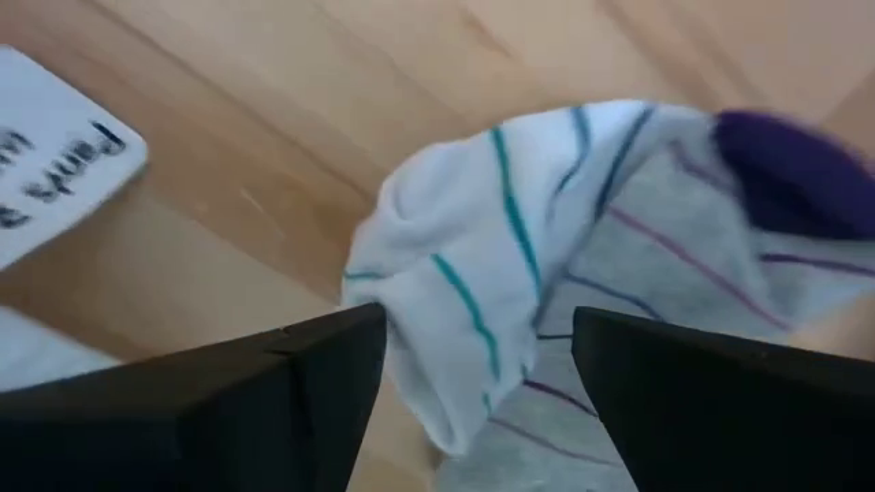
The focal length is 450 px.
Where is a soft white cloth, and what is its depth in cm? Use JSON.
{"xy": [566, 212], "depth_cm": 12.2}
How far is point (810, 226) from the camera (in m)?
0.112
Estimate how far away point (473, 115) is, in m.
0.120
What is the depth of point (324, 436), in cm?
7.0
